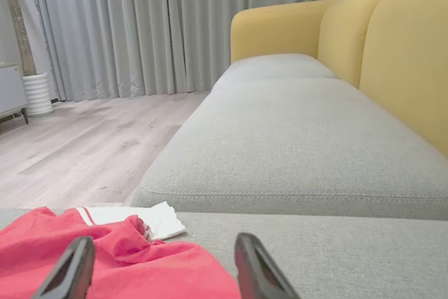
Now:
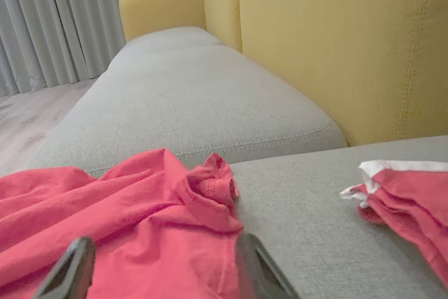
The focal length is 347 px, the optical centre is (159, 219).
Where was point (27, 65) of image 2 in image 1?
[131, 73]
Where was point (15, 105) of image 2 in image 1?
[115, 108]
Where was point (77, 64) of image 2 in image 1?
[178, 77]
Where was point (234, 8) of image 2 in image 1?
[357, 43]
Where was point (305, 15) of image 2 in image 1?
out of view
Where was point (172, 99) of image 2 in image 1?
[292, 134]
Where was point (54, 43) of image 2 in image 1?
[160, 54]
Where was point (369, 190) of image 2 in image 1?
out of view
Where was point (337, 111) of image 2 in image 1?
out of view
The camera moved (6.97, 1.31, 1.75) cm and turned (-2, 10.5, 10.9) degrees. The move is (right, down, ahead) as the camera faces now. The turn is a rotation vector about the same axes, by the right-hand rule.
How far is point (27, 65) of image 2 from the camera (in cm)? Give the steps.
Match in image 1: (131, 73)
Lens distortion: small
Without the rotation = (131, 73) rotated by (2, -10.5, -10.9) degrees = (34, 67)
Parallax in x = 34 - 27 = 7 px, too small to triangulate
Depth ≈ 342.1 cm
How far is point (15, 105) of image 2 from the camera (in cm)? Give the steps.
Match in image 1: (115, 108)
Lens distortion: small
Without the rotation = (115, 108) rotated by (2, -10.5, -10.9) degrees = (24, 106)
Parallax in x = 24 - 15 = 9 px, too small to triangulate
Depth ≈ 301.7 cm
